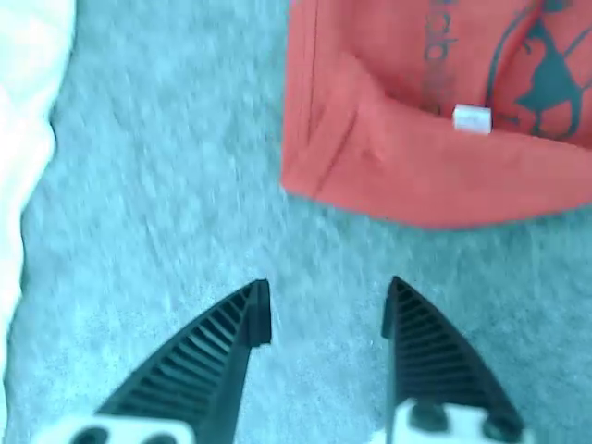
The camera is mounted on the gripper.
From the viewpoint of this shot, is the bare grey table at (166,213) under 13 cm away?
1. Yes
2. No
2
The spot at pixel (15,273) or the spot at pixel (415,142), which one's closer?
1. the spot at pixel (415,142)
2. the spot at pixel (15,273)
1
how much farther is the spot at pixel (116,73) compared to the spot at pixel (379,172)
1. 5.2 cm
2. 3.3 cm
1
